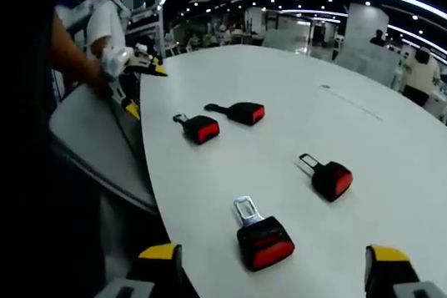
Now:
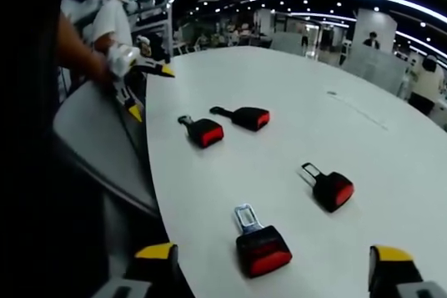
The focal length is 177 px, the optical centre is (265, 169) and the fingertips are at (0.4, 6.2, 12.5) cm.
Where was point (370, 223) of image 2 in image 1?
[369, 212]
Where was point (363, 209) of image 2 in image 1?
[361, 198]
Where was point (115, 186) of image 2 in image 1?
[112, 184]
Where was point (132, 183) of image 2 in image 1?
[129, 181]
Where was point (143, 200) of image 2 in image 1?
[141, 198]
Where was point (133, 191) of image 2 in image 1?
[130, 189]
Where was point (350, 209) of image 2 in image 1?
[349, 198]
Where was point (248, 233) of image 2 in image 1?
[248, 225]
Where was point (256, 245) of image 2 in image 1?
[258, 237]
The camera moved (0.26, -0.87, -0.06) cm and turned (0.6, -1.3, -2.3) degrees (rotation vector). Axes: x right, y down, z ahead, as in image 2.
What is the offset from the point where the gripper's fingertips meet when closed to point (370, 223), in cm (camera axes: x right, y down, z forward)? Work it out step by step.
Match in image 1: (369, 212)
Lens distortion: too large to triangulate
Depth by eye ≈ 22.0 cm
Right of the camera ≈ 15.6 cm
Down from the camera ≈ 7.9 cm
Offset = (right, down, depth) − fingertips = (15.6, 7.9, 22.0) − (0.4, 6.2, 12.5) = (15.2, 1.7, 9.5) cm
Between the fingers? no
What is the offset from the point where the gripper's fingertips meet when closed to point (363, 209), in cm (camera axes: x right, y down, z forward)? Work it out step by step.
Match in image 1: (361, 198)
Lens distortion: too large to triangulate
Depth by eye ≈ 23.6 cm
Right of the camera ≈ 15.0 cm
Down from the camera ≈ 6.1 cm
Offset = (right, down, depth) − fingertips = (15.0, 6.1, 23.6) − (0.4, 6.2, 12.5) = (14.6, -0.1, 11.1) cm
Between the fingers? no
